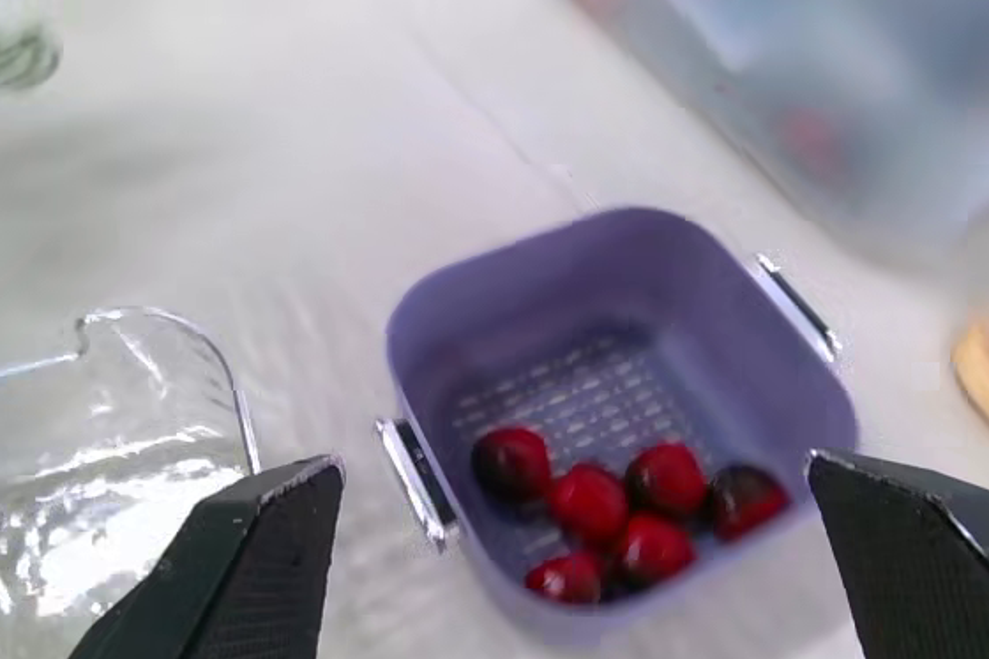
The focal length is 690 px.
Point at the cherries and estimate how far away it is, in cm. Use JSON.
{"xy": [611, 507], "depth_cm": 26.4}
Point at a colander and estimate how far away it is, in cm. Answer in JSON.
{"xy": [638, 276], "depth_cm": 31.6}
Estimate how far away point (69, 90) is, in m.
0.375
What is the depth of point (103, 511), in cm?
27.0
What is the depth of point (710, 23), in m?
0.353
